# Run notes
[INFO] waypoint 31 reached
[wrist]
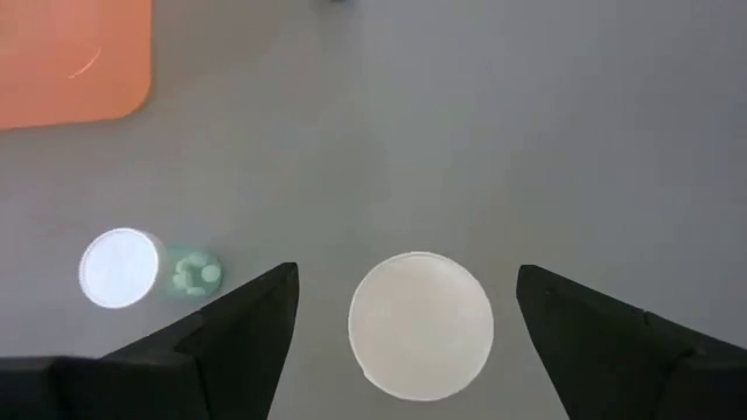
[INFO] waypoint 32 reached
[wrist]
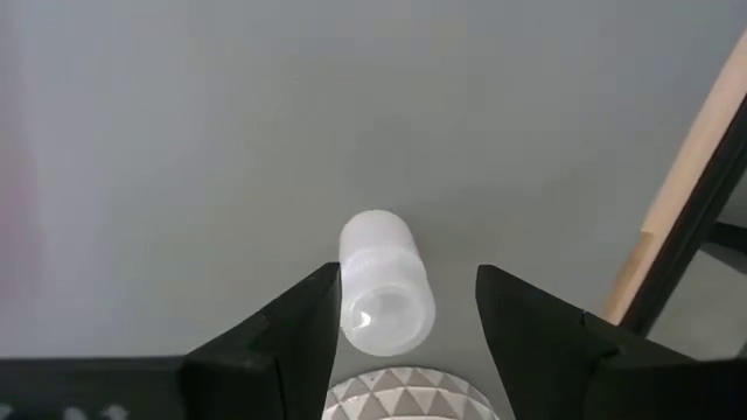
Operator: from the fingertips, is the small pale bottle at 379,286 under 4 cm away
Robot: Yes.
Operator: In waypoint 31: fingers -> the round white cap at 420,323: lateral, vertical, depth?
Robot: Move 0.4 cm right, 1.7 cm down and 0.2 cm forward.
